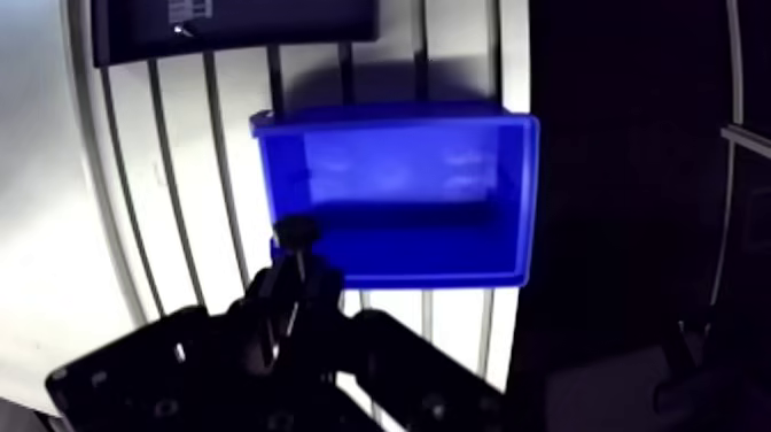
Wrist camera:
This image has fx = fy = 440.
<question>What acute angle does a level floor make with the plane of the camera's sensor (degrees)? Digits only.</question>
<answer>23</answer>
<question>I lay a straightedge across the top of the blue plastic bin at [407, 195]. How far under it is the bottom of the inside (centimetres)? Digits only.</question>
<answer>7.4</answer>
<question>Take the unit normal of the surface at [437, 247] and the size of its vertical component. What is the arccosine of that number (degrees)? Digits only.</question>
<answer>86</answer>
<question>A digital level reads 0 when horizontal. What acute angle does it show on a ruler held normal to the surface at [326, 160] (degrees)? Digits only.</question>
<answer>90</answer>
